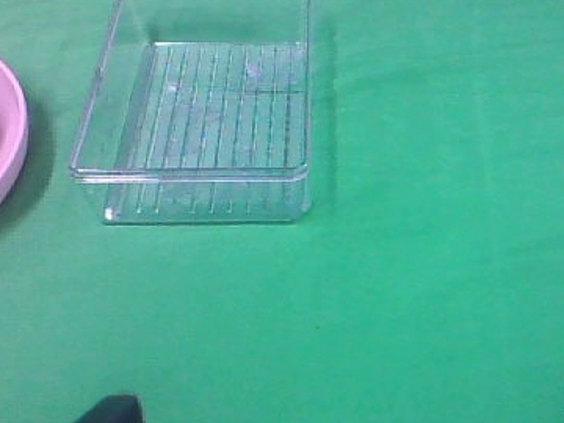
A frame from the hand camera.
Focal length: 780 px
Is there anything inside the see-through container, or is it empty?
It looks empty.
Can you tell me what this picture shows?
A clear plastic bin with a ridged bottom sits on a green surface, with part of a round pink object at the left edge and a dark shape at the bottom left.
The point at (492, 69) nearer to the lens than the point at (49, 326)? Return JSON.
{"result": false}
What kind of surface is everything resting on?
Everything is resting on a plain green surface that looks like cloth.
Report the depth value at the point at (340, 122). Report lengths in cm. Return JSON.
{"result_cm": 52.3}
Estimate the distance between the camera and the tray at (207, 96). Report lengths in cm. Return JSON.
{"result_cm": 54.8}
